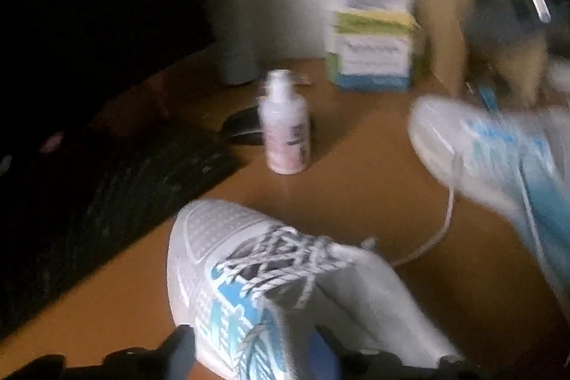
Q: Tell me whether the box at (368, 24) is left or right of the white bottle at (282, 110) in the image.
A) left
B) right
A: B) right
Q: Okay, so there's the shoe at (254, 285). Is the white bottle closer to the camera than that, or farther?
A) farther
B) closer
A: A) farther
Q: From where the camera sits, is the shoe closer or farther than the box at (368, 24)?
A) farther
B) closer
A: B) closer
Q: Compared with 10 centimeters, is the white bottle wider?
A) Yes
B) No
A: B) No
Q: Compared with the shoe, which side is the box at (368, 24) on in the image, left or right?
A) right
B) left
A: A) right
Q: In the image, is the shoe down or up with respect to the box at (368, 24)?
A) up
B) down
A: B) down
